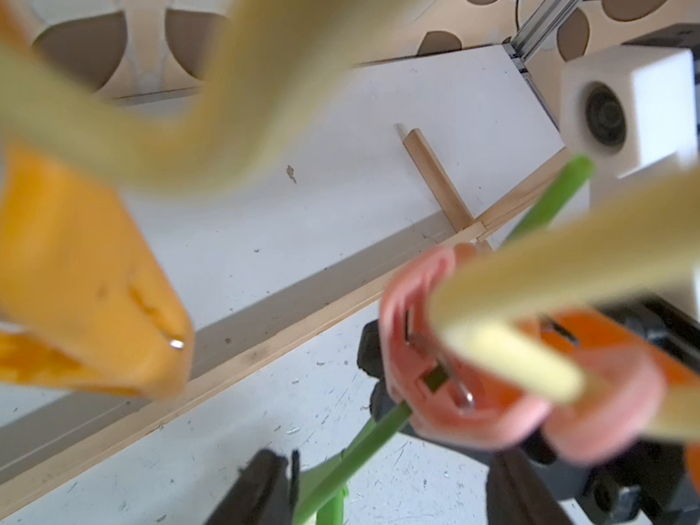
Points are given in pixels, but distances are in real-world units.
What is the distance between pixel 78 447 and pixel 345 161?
324 millimetres

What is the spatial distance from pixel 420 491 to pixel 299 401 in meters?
0.128

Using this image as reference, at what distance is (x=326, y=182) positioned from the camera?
46.6cm

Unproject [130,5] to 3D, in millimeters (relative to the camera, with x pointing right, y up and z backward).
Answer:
(-176, 196, -358)

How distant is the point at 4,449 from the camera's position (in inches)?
12.40

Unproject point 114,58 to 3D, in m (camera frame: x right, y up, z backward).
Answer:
(-0.206, 0.170, -0.396)

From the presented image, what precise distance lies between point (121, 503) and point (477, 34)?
66.7 cm

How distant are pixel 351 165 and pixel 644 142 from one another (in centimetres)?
38.8

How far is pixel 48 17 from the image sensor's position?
33.9cm

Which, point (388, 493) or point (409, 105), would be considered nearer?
point (388, 493)

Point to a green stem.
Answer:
(365, 443)

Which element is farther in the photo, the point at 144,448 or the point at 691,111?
the point at 144,448

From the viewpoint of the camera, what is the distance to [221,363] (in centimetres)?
37.3

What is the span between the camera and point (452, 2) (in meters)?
0.542

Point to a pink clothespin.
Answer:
(480, 409)

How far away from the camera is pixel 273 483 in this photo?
8.9 cm

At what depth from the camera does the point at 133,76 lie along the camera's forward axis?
42.1 cm

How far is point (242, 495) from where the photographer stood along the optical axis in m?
0.084
